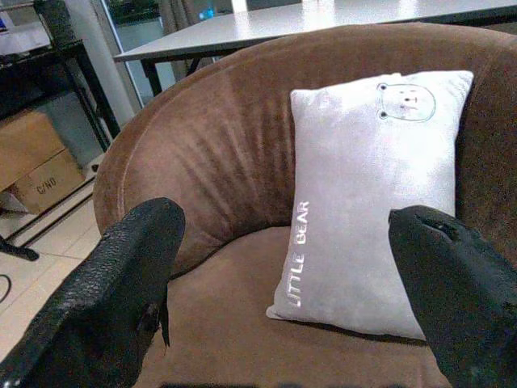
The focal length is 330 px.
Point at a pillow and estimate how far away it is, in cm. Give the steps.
Location: (376, 137)
Edge pixels: (354, 331), (383, 75)
Apparent size = sqrt((383 - 354)^2 + (331 - 75)^2) = 258 px
Physical size ≈ 38.1 cm
Depth = focal length * physical size / apparent size = 330 * 38.1 / 258 = 48.7 cm
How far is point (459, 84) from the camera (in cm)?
49.6
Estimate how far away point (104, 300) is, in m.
0.060
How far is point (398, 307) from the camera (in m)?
0.417
